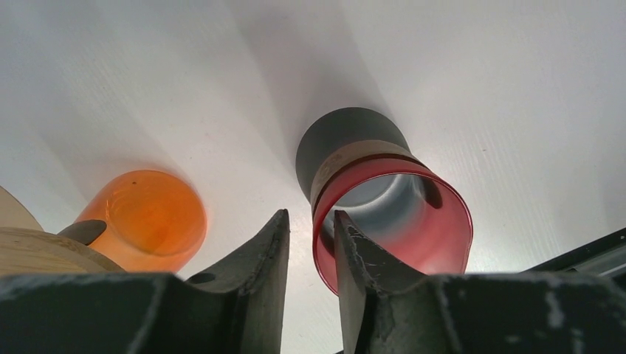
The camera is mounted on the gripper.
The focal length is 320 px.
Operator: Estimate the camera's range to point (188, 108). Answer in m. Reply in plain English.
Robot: The camera is 0.244m from point (188, 108).
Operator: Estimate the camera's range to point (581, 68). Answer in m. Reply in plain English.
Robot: The camera is 0.246m from point (581, 68).
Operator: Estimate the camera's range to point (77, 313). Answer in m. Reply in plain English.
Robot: The camera is 0.031m from point (77, 313).
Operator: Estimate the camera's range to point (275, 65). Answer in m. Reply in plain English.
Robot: The camera is 0.236m from point (275, 65).
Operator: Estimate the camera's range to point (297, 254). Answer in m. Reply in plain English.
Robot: The camera is 0.293m from point (297, 254).
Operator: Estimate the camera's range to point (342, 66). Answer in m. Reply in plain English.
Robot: The camera is 0.238m from point (342, 66).
